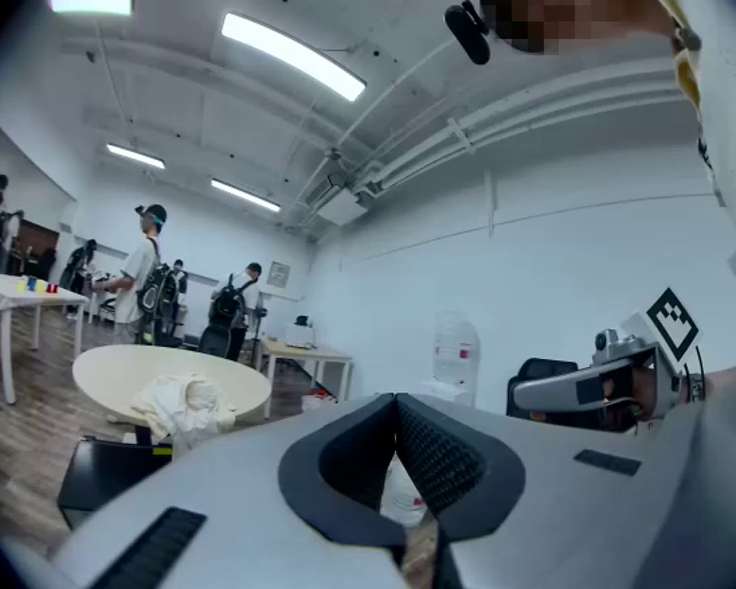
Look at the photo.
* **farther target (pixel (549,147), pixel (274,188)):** Pixel (274,188)
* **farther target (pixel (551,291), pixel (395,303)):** Pixel (395,303)
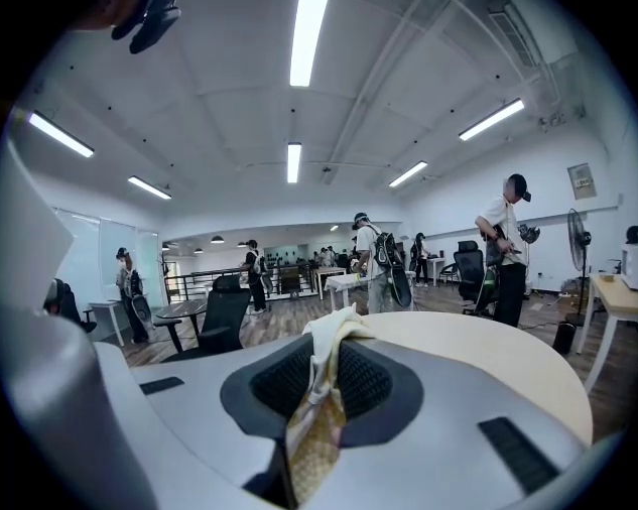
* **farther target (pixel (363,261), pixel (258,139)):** Pixel (258,139)
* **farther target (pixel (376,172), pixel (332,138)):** Pixel (376,172)
